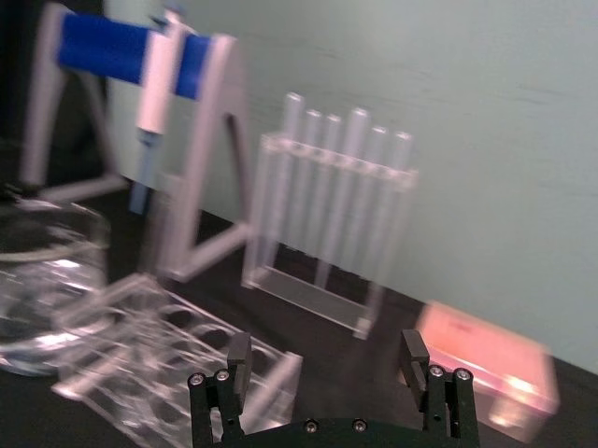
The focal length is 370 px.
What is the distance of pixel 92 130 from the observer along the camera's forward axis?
0.94 m

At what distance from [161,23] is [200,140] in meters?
0.12

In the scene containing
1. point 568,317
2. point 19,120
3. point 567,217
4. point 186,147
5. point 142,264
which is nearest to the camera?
point 142,264

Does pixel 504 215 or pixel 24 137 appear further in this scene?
pixel 24 137

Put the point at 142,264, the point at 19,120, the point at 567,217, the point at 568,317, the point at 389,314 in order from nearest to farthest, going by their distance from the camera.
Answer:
the point at 389,314
the point at 142,264
the point at 567,217
the point at 568,317
the point at 19,120

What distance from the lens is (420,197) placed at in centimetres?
74.4

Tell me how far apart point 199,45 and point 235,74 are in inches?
1.94

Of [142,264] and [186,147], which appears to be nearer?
[142,264]

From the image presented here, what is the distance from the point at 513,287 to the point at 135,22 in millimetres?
1086

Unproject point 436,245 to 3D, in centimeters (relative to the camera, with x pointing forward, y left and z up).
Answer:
(76.2, -28.7, -4.4)

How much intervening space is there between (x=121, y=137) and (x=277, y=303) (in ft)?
2.99

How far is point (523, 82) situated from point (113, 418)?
0.72 meters

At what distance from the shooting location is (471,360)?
12.77 inches

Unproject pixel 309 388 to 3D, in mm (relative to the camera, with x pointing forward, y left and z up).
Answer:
(341, -11, -153)

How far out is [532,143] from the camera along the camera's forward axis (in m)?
0.62

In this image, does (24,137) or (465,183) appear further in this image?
(24,137)

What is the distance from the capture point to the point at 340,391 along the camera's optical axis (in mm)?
342

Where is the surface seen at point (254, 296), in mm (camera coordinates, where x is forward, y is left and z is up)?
(445, 53, -87)

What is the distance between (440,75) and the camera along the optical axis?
0.66 m

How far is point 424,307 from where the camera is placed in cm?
45.9

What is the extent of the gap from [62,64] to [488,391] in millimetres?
636

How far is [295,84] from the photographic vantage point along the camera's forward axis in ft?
2.62

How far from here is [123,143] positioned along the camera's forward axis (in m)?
1.11
